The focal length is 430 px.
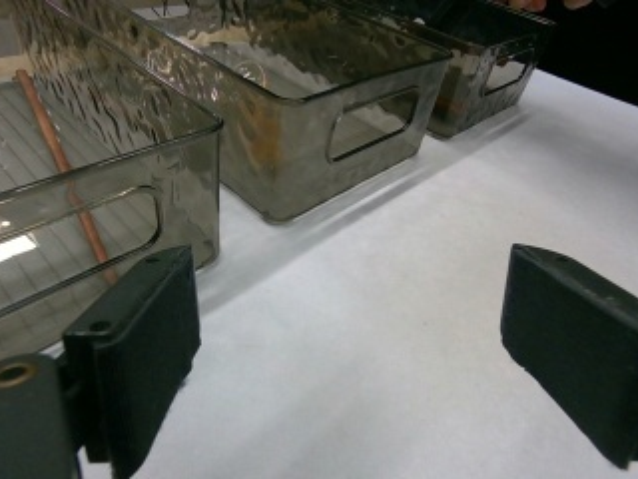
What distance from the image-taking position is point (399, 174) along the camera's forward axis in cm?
31.0

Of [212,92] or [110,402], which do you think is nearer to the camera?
[110,402]

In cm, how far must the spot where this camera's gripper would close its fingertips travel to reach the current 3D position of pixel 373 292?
11.1

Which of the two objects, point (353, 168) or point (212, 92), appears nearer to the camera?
point (212, 92)

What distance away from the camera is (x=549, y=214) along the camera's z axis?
297mm

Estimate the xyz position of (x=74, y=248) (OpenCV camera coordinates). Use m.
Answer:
(-0.100, 0.004, 0.175)

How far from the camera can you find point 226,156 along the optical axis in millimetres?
251

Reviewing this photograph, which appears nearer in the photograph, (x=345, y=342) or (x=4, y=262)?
(x=4, y=262)

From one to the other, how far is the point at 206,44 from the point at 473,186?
11.97 inches

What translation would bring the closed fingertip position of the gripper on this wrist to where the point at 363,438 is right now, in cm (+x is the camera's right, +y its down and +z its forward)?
(0.8, 6.8, 5.2)

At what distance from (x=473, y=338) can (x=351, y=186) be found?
12.2cm

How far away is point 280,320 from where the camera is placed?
0.201 metres

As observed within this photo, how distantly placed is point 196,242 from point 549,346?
15.7cm

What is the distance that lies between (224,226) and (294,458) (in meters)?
0.130

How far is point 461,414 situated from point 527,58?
33.9cm

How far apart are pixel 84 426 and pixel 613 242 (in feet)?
1.041

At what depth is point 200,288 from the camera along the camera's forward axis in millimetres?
209

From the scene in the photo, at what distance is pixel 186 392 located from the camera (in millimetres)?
169

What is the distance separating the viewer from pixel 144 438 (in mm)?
71

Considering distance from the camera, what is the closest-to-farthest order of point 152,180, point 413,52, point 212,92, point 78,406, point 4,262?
1. point 78,406
2. point 4,262
3. point 152,180
4. point 212,92
5. point 413,52

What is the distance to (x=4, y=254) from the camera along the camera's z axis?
0.459 feet

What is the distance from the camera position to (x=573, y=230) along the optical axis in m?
0.287

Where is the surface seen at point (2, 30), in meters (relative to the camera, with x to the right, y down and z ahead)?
(-0.232, -0.153, 0.313)

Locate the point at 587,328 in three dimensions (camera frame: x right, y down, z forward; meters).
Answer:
(0.047, 0.016, 0.076)

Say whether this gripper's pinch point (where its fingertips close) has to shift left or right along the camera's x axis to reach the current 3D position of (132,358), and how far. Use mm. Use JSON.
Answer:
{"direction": "left", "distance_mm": 38}

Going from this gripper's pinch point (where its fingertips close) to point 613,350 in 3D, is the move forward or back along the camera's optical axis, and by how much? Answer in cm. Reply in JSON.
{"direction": "back", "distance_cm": 4.3}

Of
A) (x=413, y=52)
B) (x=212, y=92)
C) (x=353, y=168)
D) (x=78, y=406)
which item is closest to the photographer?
(x=78, y=406)
